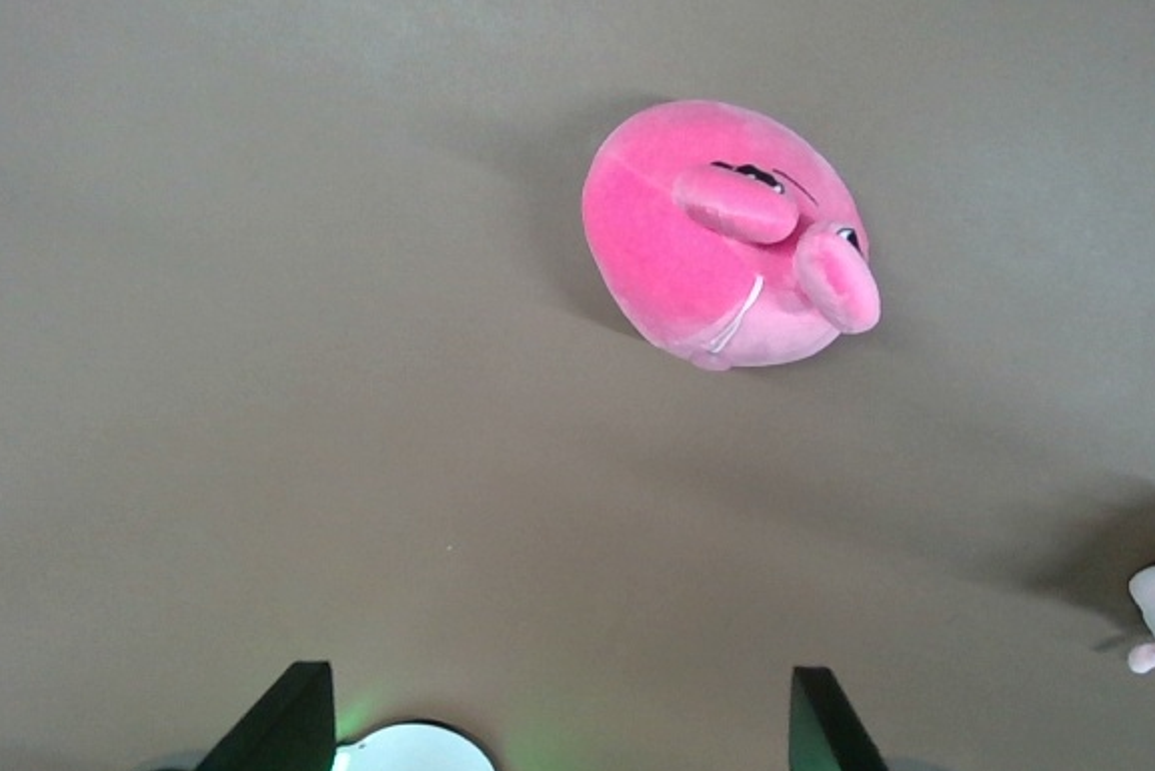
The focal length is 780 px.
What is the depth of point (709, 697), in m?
0.671
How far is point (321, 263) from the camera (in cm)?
55.5
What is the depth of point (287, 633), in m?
0.658
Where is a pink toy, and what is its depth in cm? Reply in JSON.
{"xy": [723, 231], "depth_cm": 38.7}
